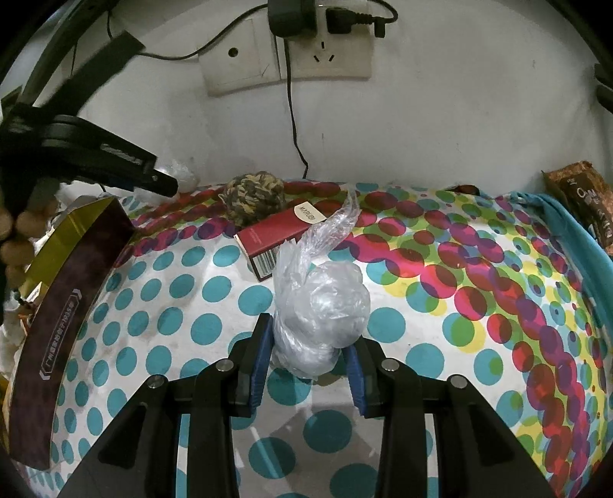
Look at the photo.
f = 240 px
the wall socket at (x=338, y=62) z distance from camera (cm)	15.7
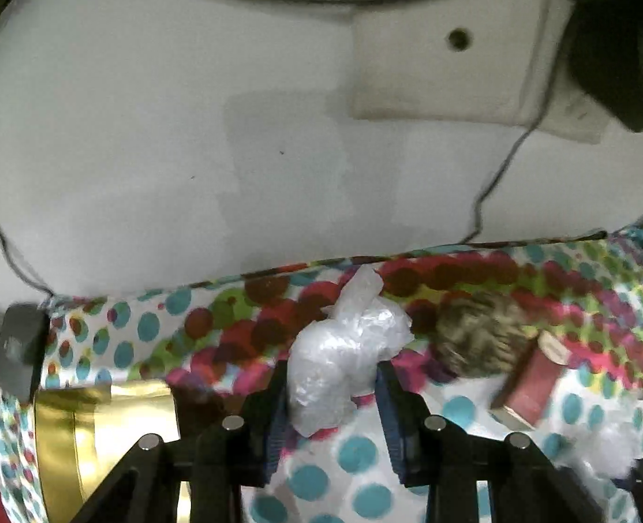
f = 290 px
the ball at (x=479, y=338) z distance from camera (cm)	14.6
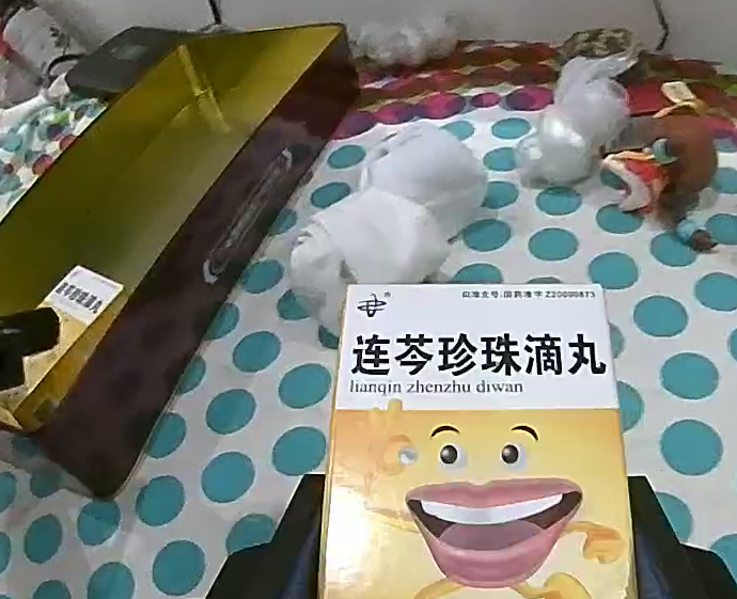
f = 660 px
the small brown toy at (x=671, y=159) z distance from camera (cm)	29.3
